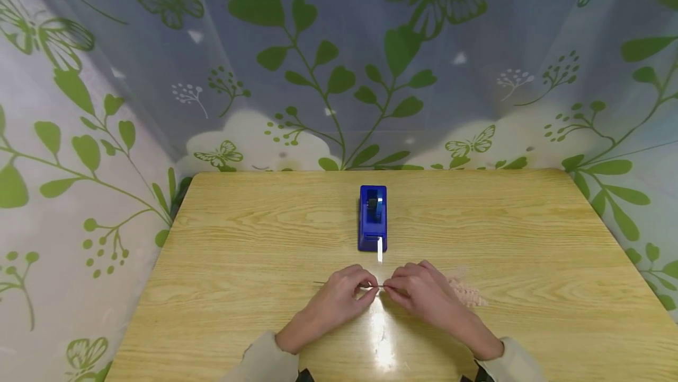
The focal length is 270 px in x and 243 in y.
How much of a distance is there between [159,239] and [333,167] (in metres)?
0.439

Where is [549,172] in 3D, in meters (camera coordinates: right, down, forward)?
(0.553, -0.053, 0.700)

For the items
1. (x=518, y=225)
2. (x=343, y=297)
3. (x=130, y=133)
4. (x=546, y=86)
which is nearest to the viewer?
(x=343, y=297)

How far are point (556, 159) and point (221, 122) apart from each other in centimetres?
80.9

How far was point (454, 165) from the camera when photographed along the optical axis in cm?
69.8

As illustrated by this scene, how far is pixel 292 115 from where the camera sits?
563 millimetres

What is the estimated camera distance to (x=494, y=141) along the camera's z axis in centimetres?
63.2

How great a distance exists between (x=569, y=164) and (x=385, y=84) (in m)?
0.552

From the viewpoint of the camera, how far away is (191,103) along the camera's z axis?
534 mm

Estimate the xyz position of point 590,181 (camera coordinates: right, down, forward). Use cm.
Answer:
(59.3, -2.6, 62.9)

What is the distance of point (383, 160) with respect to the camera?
0.678 metres

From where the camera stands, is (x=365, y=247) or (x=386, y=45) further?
(x=365, y=247)

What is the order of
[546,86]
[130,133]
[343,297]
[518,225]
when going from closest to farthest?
[343,297], [546,86], [130,133], [518,225]

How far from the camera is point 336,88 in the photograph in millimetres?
496

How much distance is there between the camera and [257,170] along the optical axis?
726 mm

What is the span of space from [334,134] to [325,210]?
0.651 ft

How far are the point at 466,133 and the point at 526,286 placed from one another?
36.8 centimetres

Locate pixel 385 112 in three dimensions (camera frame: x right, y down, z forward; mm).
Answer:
(94, -177, 542)

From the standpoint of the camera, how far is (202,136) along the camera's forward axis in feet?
2.025

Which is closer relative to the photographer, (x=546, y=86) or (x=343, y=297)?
(x=343, y=297)

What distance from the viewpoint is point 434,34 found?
0.426 m

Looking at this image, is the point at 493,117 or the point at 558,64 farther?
the point at 493,117

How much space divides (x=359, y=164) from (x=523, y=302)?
470 millimetres
